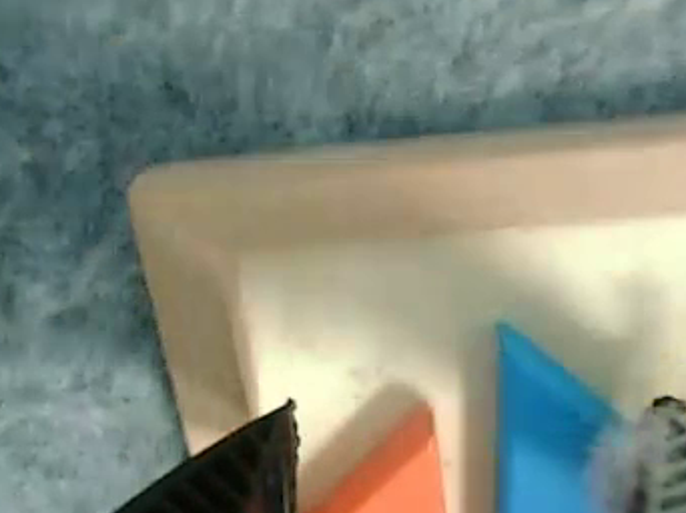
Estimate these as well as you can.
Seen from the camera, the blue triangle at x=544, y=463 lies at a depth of 12.7 cm.
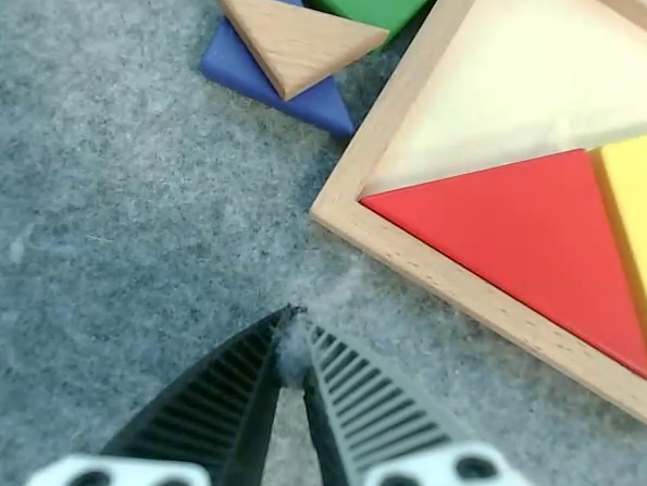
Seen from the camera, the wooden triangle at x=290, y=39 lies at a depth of 13.4 cm.
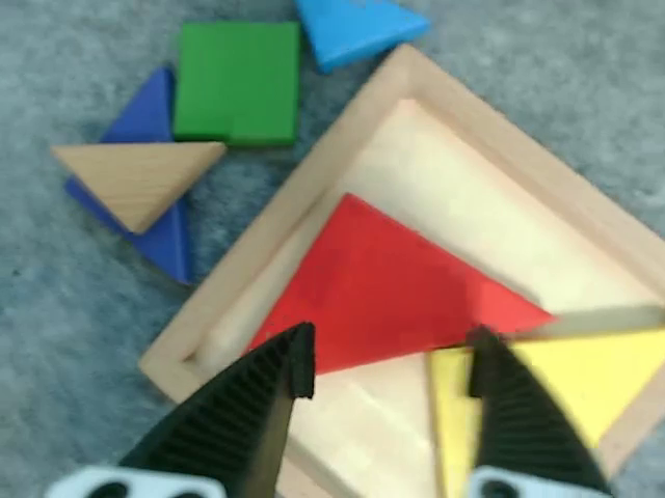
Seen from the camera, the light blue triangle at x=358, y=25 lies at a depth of 13.6 cm.
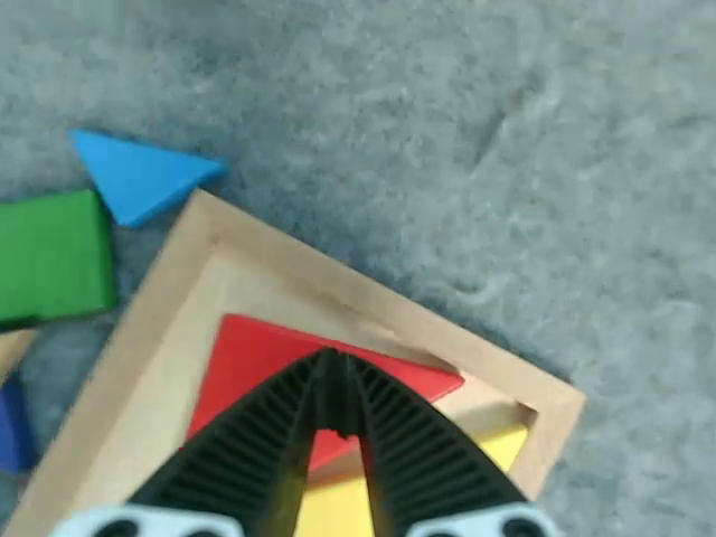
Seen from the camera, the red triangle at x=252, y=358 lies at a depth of 13.8 cm.
